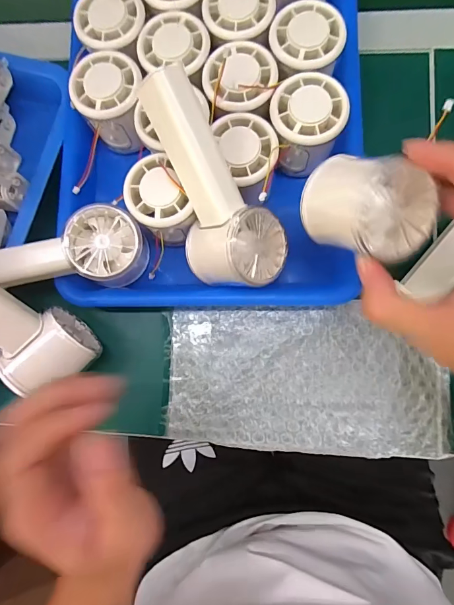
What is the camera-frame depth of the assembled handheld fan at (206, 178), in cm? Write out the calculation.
Edges: (144, 78), (271, 282)
Real size across the view ≈ 16.5 cm
Size in the image = sqrt((271 - 144)^2 + (282 - 78)^2) = 240 px
Focal length ≈ 370 px
Depth = focal length * real size / size in the image = 370 * 16.5 / 240 = 25.4 cm
